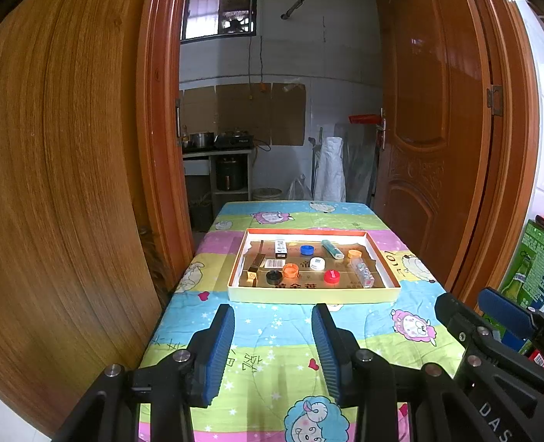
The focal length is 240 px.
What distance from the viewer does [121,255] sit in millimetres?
264

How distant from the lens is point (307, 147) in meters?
2.363

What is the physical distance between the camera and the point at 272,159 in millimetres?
2372

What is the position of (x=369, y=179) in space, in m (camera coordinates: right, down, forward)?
(0.746, -0.335, 1.715)

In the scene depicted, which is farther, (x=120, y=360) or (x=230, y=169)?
(x=230, y=169)

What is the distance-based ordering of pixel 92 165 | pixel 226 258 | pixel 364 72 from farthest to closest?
pixel 364 72, pixel 226 258, pixel 92 165

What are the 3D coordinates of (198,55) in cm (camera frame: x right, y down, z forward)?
(-76.3, -177.2, 196.5)

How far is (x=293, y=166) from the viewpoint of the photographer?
241.0cm

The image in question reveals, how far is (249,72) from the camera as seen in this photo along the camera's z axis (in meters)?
2.067

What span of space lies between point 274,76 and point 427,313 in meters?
2.414

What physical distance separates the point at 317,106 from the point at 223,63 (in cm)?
106.4

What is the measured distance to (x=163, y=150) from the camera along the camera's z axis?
0.386 metres

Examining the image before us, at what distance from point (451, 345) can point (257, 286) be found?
1.183 feet

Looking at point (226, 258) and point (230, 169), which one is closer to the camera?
point (226, 258)

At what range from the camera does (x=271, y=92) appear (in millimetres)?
2156

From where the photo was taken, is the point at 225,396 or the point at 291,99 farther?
the point at 291,99

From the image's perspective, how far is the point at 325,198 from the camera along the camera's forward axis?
1.803 m

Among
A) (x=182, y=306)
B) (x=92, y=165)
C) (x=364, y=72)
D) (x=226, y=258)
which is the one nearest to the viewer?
(x=92, y=165)

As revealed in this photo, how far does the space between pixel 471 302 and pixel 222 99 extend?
2.486 metres

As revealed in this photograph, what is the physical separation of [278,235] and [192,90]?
88.28 inches

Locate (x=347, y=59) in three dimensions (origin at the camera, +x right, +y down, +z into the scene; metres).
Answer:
(0.777, -1.752, 2.012)

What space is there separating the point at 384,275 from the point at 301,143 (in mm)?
2130

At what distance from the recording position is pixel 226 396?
0.218 m
